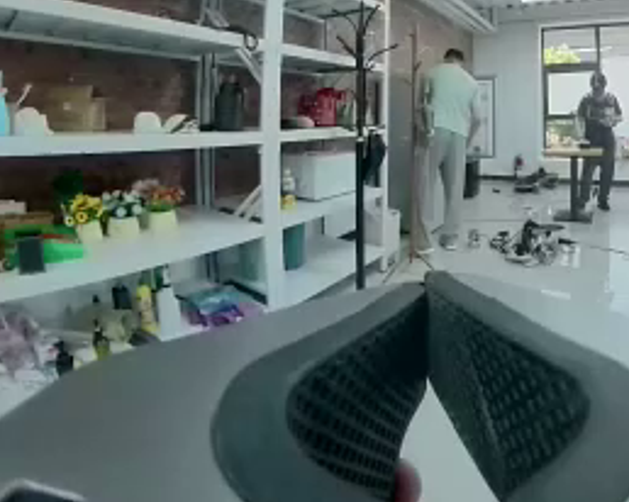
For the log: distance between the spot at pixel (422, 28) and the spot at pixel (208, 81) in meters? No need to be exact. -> 3.0 m
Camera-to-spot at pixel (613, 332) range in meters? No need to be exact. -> 1.5 m
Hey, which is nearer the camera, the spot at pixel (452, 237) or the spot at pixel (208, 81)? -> the spot at pixel (208, 81)
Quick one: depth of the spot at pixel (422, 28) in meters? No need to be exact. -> 3.6 m
